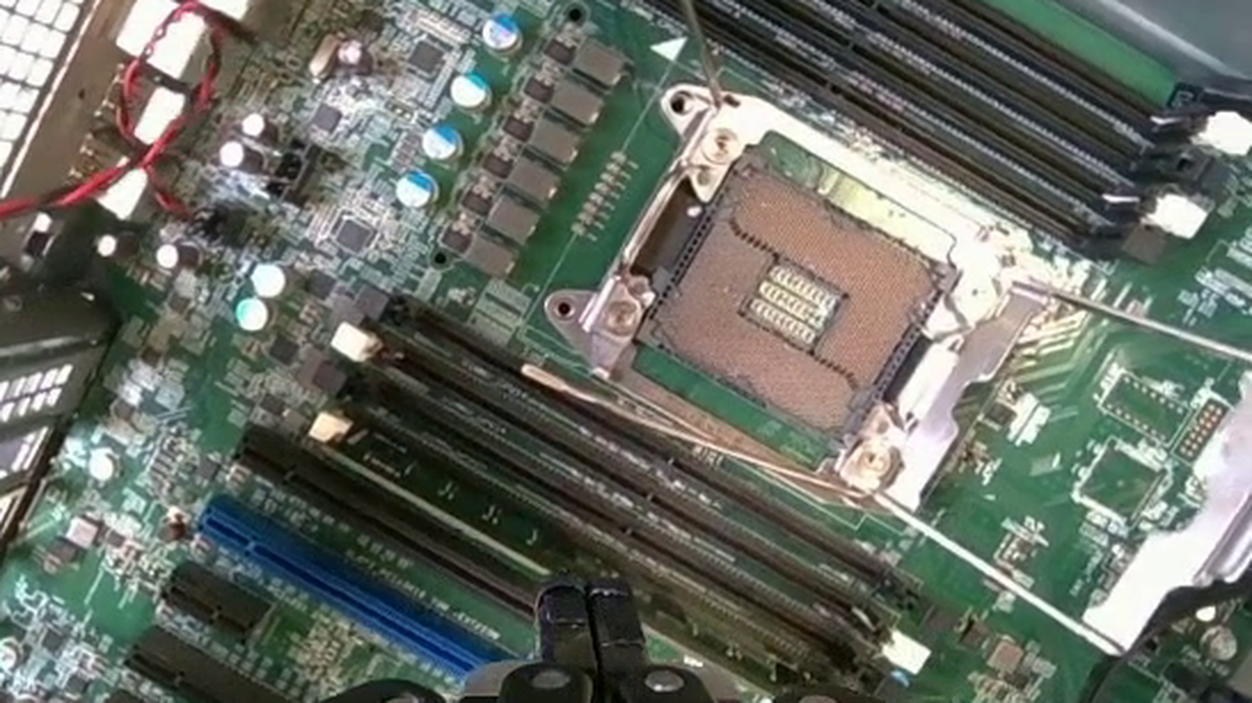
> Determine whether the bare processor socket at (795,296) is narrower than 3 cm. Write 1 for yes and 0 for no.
0
